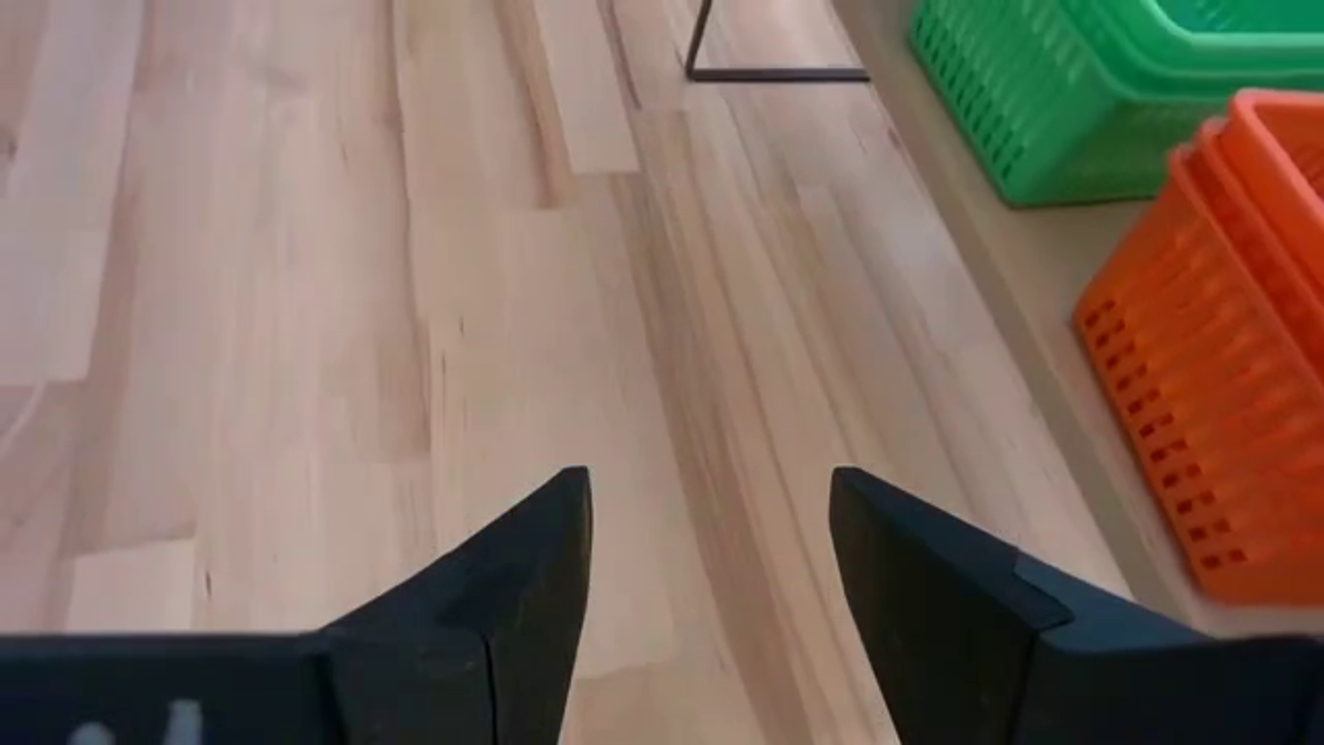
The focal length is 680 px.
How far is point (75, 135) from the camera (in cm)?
34.0
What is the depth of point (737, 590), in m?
0.297
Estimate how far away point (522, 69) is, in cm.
42.3
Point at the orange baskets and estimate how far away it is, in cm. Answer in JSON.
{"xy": [1213, 394], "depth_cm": 16.0}
